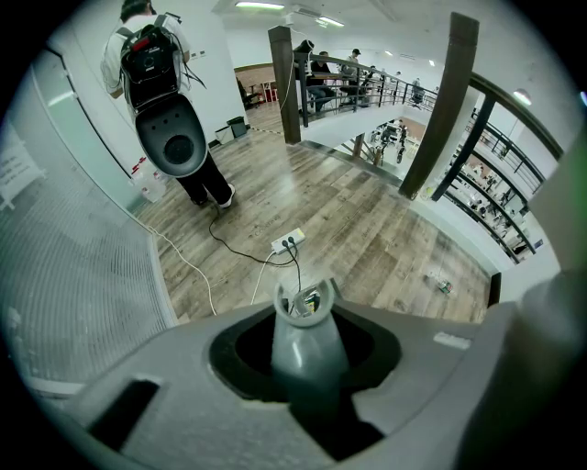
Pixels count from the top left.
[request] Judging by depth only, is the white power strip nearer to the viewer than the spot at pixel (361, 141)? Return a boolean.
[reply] true
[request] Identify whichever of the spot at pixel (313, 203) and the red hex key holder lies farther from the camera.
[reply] red hex key holder not visible
